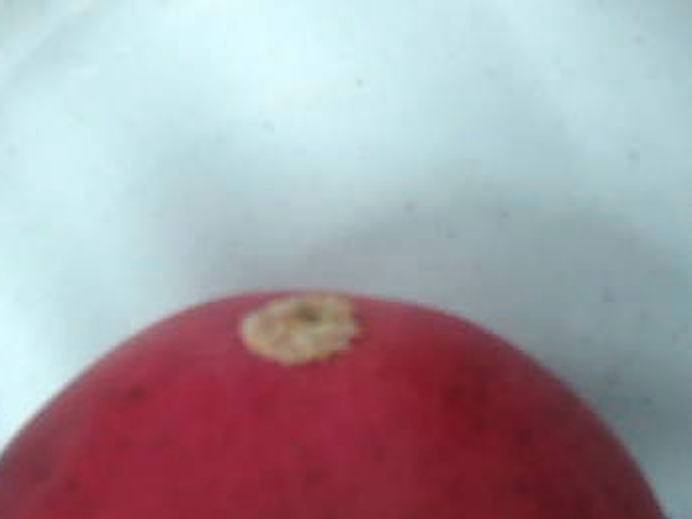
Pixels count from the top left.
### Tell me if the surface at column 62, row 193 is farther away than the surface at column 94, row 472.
Yes.

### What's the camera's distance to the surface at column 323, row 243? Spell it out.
Thirteen centimetres.

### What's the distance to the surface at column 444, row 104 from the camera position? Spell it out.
Thirteen centimetres.

